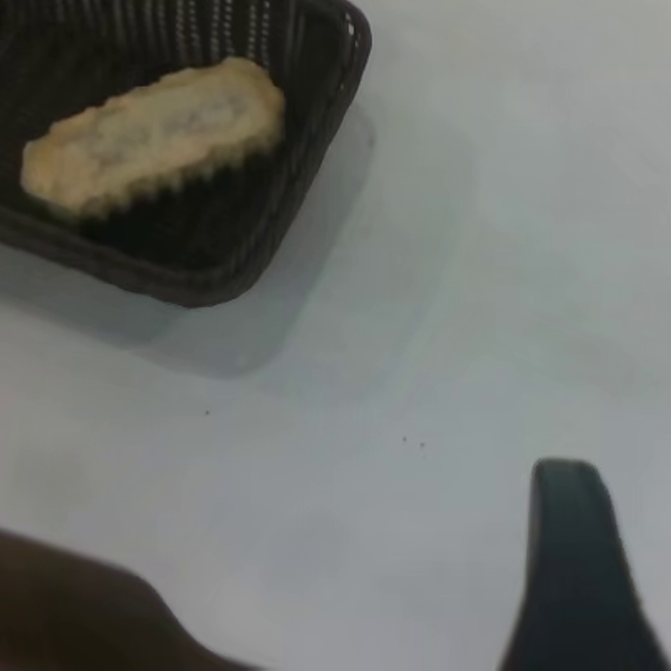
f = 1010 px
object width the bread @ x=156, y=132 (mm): 61
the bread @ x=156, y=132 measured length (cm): 15
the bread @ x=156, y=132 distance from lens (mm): 536
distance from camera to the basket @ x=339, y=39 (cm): 53
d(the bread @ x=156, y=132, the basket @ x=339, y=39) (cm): 11
